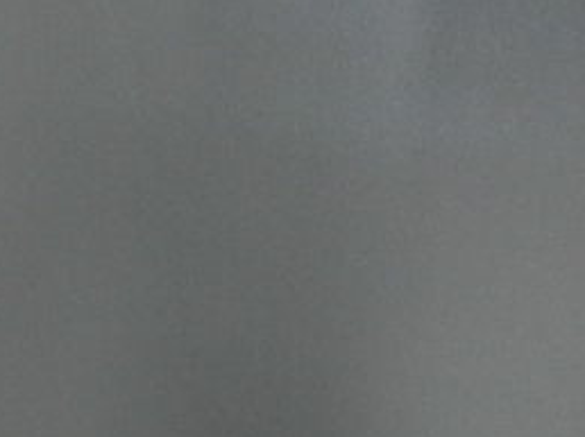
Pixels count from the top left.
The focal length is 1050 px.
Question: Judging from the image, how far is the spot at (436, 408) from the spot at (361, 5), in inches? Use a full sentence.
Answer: The spot at (436, 408) and the spot at (361, 5) are 6.0 inches apart.

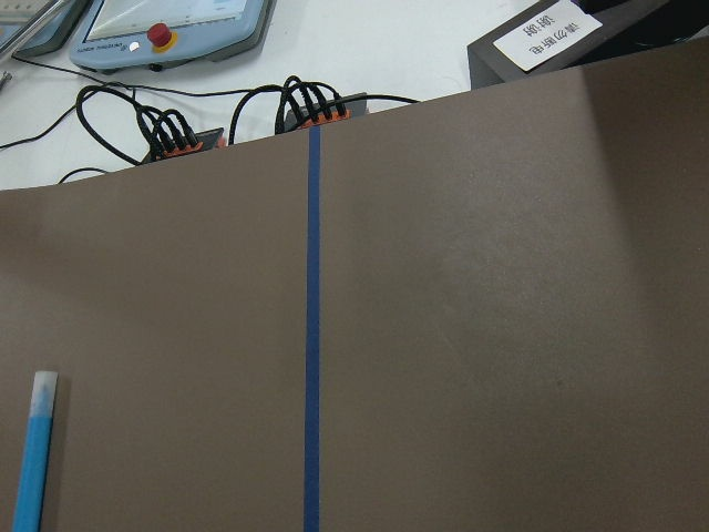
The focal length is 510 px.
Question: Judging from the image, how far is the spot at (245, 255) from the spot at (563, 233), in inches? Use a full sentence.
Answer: The spot at (245, 255) and the spot at (563, 233) are 9.3 inches apart.

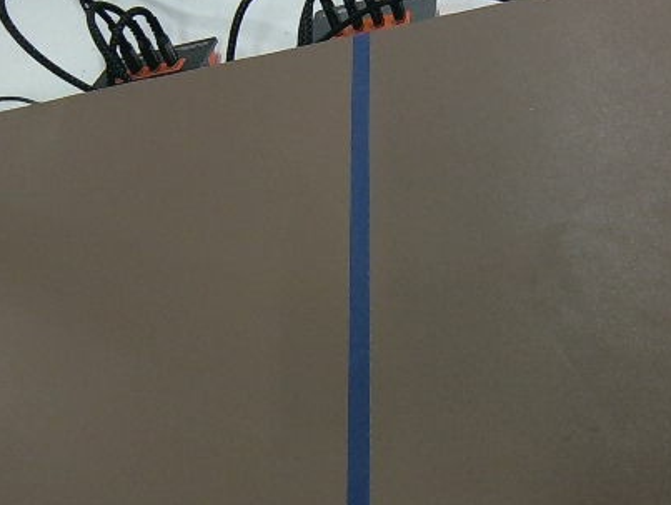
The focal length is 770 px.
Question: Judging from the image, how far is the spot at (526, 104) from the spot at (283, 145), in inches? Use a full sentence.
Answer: The spot at (526, 104) and the spot at (283, 145) are 5.2 inches apart.

